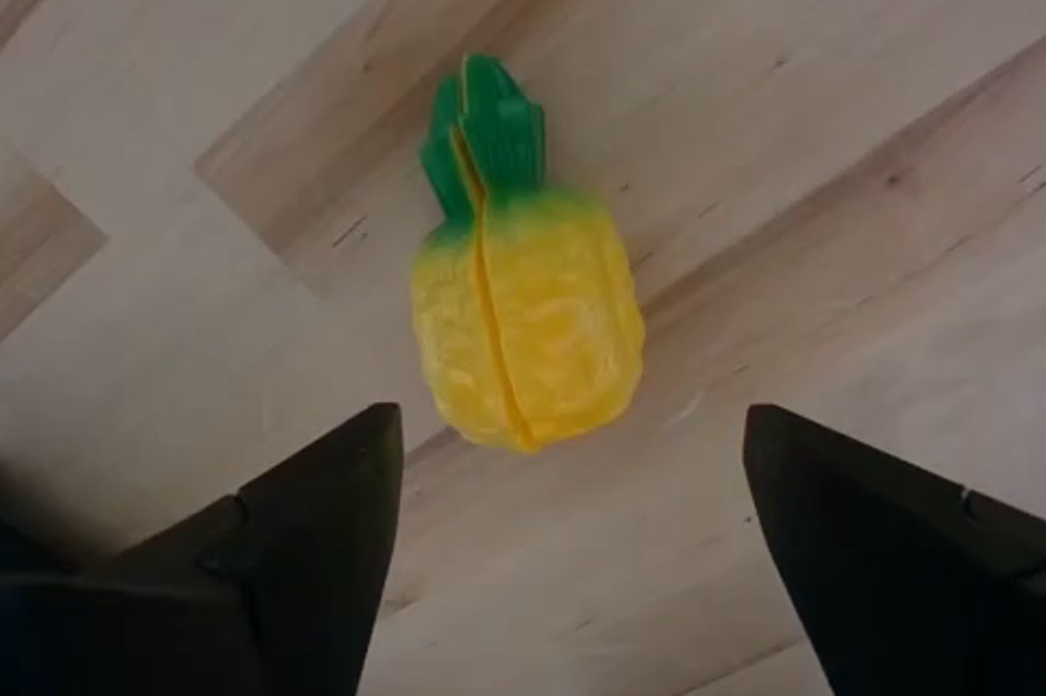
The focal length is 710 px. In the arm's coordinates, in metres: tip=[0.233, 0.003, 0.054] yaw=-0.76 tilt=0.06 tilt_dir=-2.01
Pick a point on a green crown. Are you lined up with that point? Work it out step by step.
Green crown: pixel (499, 135)
Spot straight below the gripper: (562, 366)
Error right in the picture: about -0.011 m
Error up in the picture: about 0.041 m
Picture right, in the arm's axes = (cos(yaw), sin(yaw)) = (cos(-0.76), sin(-0.76)) = (0.725, -0.689)
Picture up, in the arm's axes = (-sin(yaw), cos(yaw)) = (0.689, 0.725)
Move = error right * picture right + error up * picture up = -0.011 * (0.725, -0.689) + 0.041 * (0.689, 0.725) = (0.020, 0.037) m
Target = tip + move = (0.233, 0.003) + (0.020, 0.037) = (0.253, 0.040) m
Length of the move = sqrt(0.020^2 + 0.037^2) = 0.042 m
Lined up (within 0.02 m)? 0.042 >= 0.02, so no
